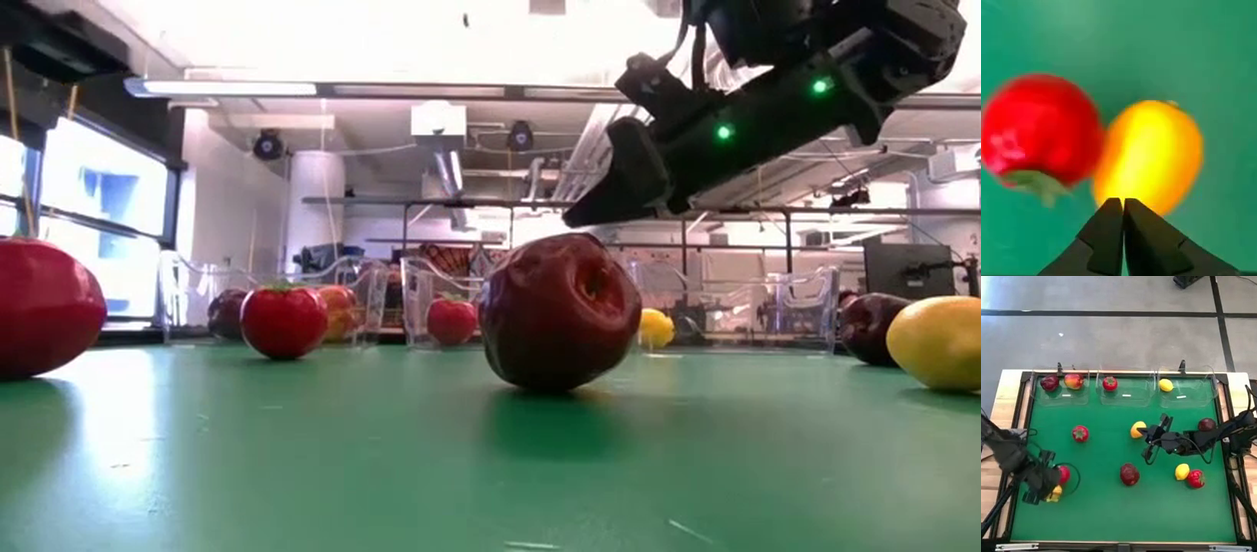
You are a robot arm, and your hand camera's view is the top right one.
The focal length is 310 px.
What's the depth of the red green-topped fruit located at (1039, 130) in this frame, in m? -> 0.149 m.
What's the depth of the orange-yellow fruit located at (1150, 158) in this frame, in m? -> 0.165 m.
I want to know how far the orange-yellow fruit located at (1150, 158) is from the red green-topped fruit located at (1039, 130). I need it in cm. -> 6.0 cm.
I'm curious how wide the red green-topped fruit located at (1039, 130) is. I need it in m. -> 0.065 m.
